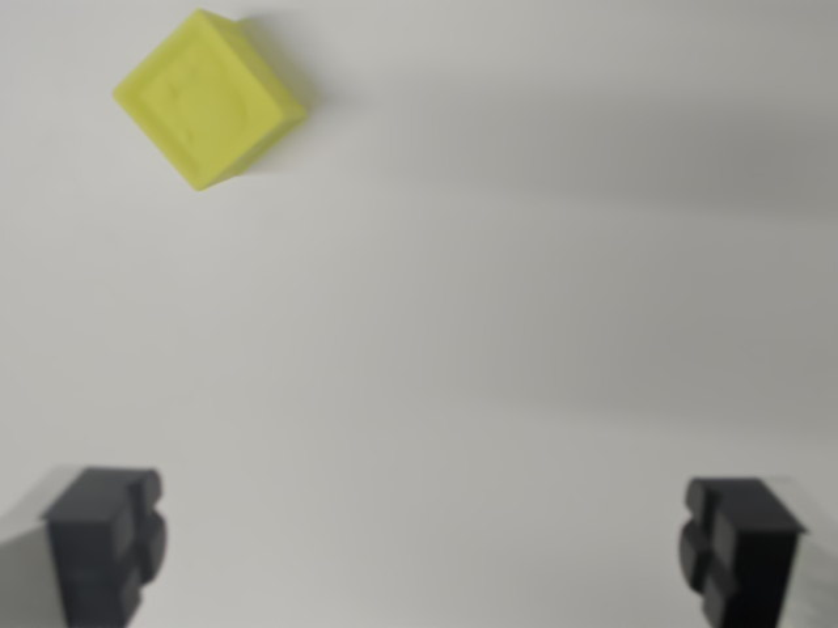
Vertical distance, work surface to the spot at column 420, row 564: 0.0 inches
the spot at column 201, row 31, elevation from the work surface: 2.0 inches
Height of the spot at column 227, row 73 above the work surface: 2.0 inches
